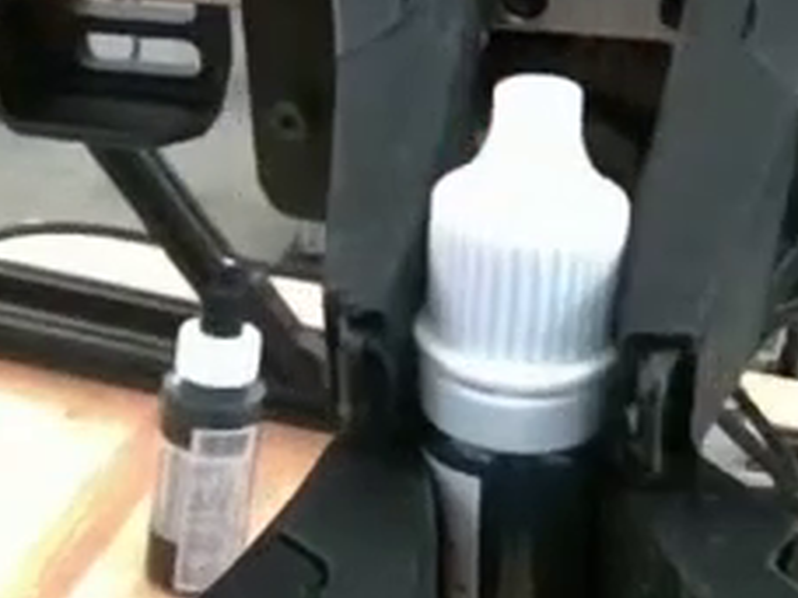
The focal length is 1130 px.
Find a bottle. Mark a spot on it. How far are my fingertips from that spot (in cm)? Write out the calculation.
Where the fingertips would meet: pixel (500, 433), depth: about 10.9 cm
Bottle: pixel (215, 386), depth: about 37.2 cm
Ahead = object depth - fingertip depth = 37.2 - 10.9 = 26.3 cm
Right of the fingertips: about -6.8 cm
Down from the fingertips: about 3.0 cm
Distance = sqrt(ahead^2 + right^2 + down^2) = sqrt(26.3^2 + (-6.8)^2 + 3.0^2) = 27.3 cm
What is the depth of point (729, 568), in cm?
6.9
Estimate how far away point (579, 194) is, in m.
0.093
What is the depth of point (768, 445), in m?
0.507
